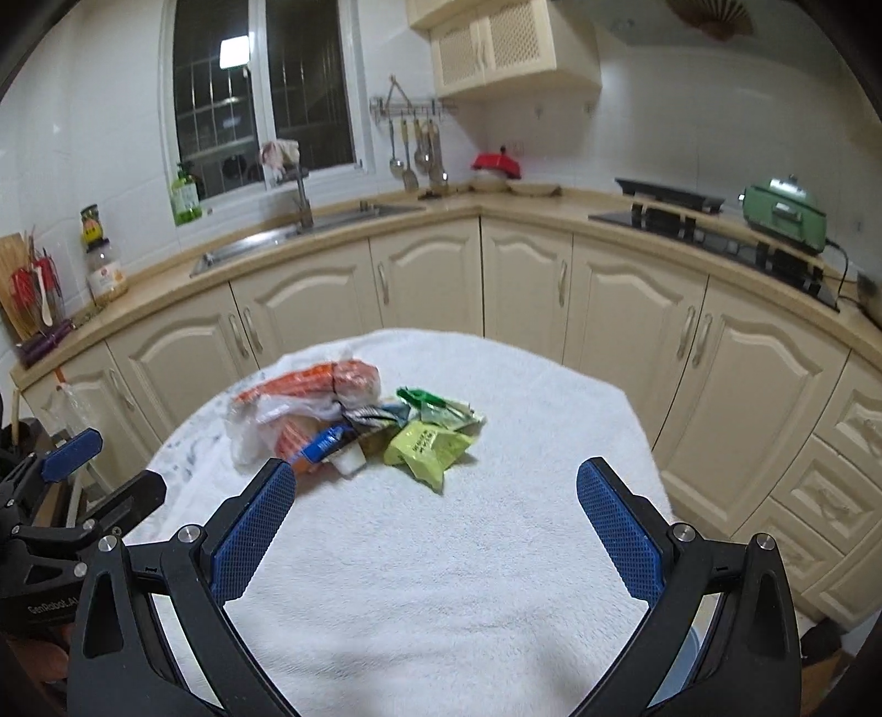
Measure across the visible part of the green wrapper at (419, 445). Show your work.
Actual span ≈ 5.5 cm
Edges: (398, 433), (452, 464)
Span in the image = sqrt((452 - 398)^2 + (464 - 433)^2) = 62 px
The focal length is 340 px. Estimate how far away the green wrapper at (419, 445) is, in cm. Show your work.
Distance = focal length * actual span / span in the image = 340 * 5.5 / 62 = 30.2 cm
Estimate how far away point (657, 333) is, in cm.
73.3
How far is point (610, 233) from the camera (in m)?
0.73
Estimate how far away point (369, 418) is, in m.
0.29
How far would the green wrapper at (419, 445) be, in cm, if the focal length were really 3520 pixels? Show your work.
Distance = focal length * actual span / span in the image = 3520 * 5.5 / 62 = 312.3 cm
